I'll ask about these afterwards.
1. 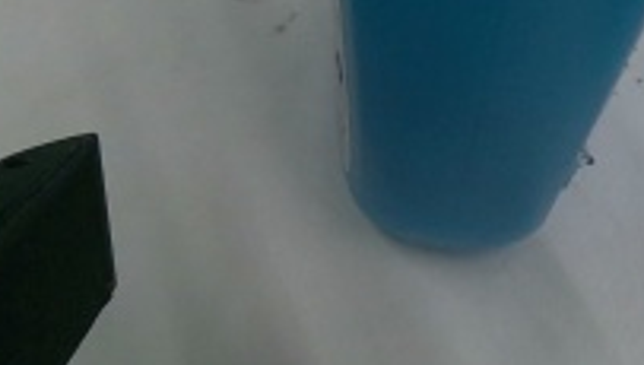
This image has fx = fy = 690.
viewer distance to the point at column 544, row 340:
133 mm
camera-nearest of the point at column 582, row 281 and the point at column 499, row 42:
The point at column 499, row 42
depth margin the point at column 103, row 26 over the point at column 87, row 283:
83 mm
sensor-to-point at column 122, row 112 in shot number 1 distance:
163 mm
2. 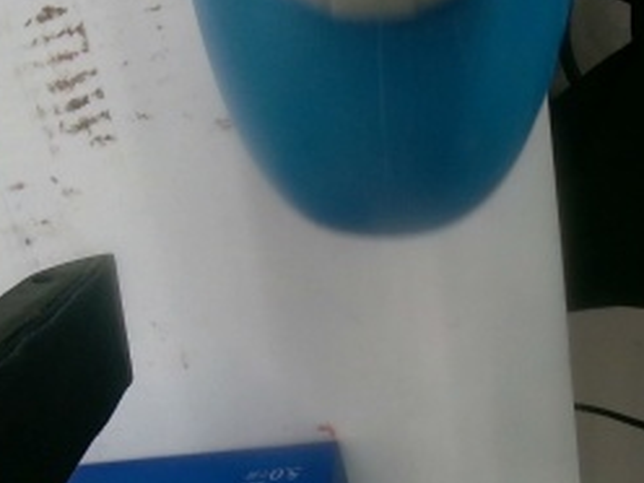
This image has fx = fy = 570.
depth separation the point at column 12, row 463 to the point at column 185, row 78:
228 mm
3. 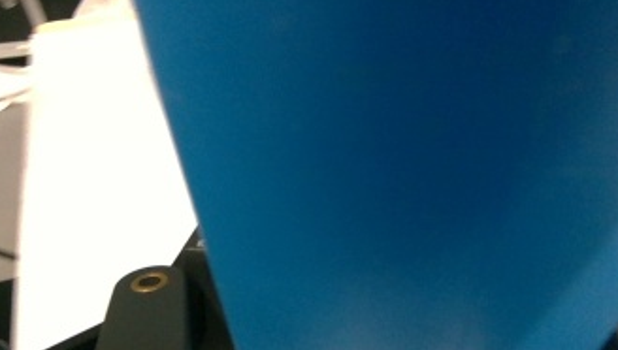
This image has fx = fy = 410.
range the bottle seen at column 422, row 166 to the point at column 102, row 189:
274 mm
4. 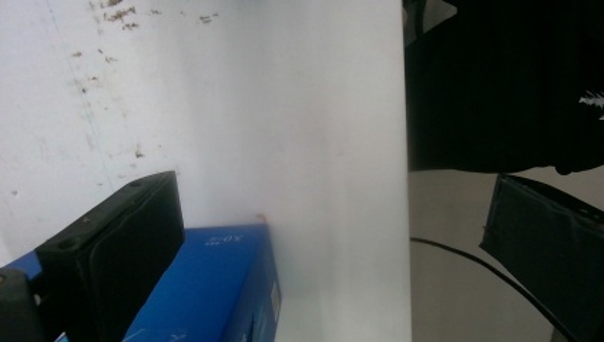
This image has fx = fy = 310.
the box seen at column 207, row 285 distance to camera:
234 mm
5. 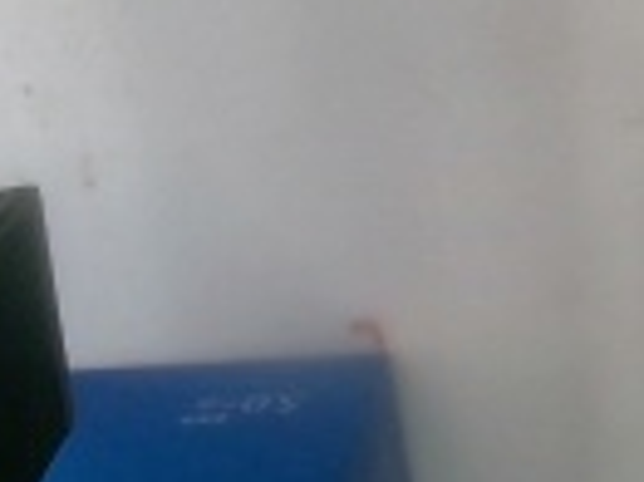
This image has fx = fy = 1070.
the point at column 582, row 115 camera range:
287 mm
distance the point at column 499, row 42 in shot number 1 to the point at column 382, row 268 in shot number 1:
73 mm
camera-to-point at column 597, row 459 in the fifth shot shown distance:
326 mm
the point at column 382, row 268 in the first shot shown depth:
142 mm
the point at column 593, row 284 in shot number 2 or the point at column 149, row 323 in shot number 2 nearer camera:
The point at column 149, row 323 in shot number 2
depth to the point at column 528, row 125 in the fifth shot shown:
292 mm
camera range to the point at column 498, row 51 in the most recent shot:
286 mm
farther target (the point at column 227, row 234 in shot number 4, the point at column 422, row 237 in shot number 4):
The point at column 422, row 237 in shot number 4
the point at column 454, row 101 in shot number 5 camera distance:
294 mm
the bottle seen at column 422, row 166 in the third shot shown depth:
43 mm
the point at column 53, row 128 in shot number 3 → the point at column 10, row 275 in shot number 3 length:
950 mm
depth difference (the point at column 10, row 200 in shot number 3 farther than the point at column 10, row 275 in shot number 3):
212 mm
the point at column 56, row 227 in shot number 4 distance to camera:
339 mm
